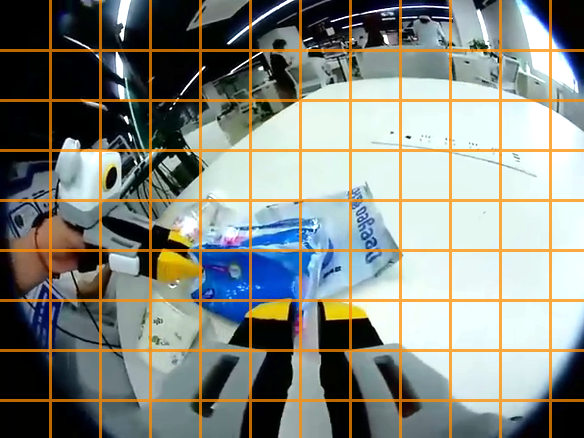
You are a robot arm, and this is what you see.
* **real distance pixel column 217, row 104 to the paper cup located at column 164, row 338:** 561 centimetres
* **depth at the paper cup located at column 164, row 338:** 11 centimetres
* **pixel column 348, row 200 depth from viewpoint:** 20 centimetres
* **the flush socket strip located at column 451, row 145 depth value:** 21 centimetres
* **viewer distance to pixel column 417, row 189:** 19 centimetres
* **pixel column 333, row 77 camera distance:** 235 centimetres
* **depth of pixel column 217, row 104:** 429 centimetres
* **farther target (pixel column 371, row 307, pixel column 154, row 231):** pixel column 154, row 231
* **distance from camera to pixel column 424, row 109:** 32 centimetres
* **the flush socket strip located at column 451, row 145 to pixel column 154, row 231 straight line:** 41 centimetres
